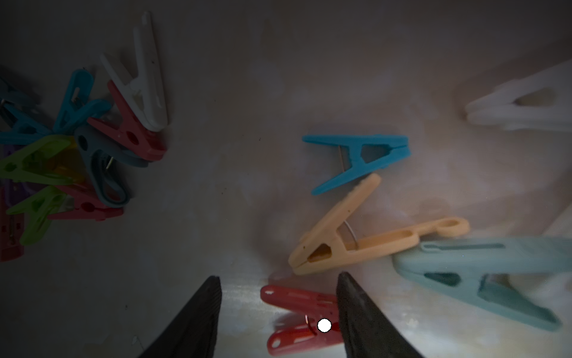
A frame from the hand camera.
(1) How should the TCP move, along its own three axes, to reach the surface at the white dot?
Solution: 22 mm right / 22 mm down / 3 mm back
